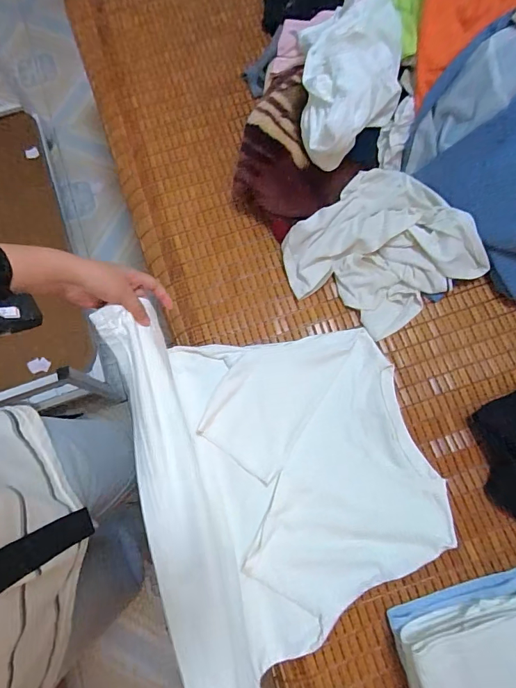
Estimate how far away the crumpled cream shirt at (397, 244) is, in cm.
73.4
